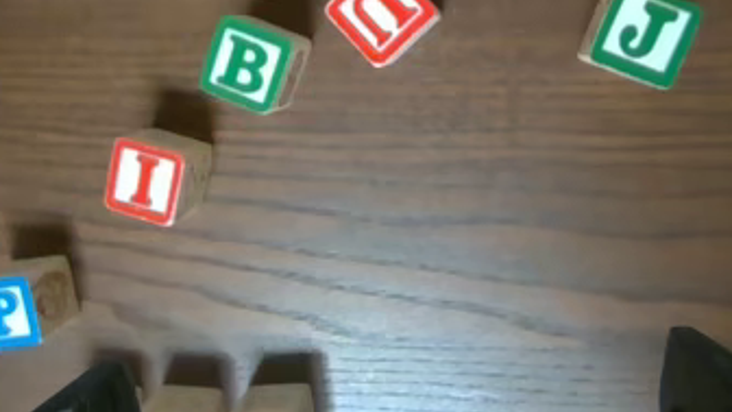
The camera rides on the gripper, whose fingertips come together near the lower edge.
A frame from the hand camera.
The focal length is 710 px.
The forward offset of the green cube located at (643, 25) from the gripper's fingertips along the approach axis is 17 centimetres.
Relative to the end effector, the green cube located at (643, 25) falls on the right.
